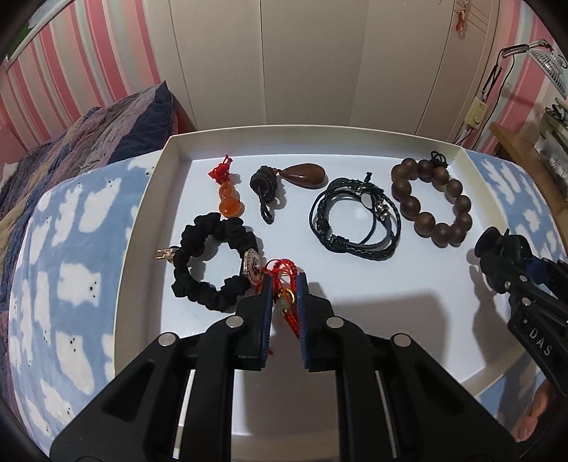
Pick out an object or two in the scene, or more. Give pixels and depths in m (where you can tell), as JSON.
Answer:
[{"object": "red cord charm", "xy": [286, 302]}, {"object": "white tray", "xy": [142, 227], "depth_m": 0.132}, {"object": "black scrunchie", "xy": [209, 263], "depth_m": 0.149}, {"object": "black cord bracelet", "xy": [355, 220]}]

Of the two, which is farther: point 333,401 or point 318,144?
point 318,144

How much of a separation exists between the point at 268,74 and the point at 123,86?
1.160m

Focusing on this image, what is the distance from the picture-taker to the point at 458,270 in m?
0.146

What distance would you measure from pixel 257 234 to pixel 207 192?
6.2 cm

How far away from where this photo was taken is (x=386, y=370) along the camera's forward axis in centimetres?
6.0

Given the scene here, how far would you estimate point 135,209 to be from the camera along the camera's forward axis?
6.73 inches

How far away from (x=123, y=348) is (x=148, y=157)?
19.9 cm

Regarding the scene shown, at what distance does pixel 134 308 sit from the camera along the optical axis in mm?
109

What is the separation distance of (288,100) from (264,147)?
77.4 cm

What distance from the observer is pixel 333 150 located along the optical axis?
203 millimetres

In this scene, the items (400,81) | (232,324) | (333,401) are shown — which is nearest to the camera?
(232,324)

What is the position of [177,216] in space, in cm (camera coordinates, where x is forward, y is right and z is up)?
(16.8, -8.8, 0.9)

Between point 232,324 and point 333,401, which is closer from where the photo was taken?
point 232,324

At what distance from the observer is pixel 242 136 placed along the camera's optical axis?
18.5 cm

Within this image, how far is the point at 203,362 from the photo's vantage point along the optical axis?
5.5cm

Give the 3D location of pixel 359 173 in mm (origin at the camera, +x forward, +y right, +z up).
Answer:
(195, 72, 50)

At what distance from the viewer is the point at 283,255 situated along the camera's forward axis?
0.153 metres
